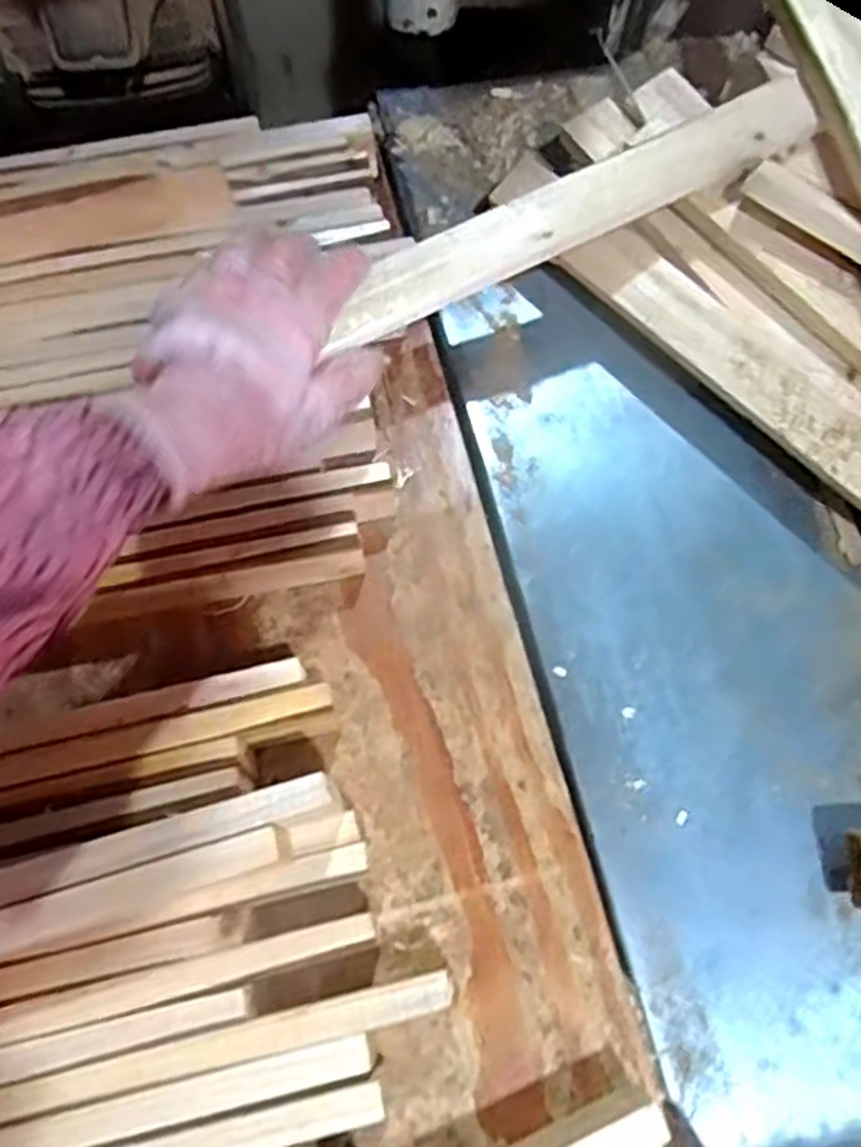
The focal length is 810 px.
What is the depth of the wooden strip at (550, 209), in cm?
49.1
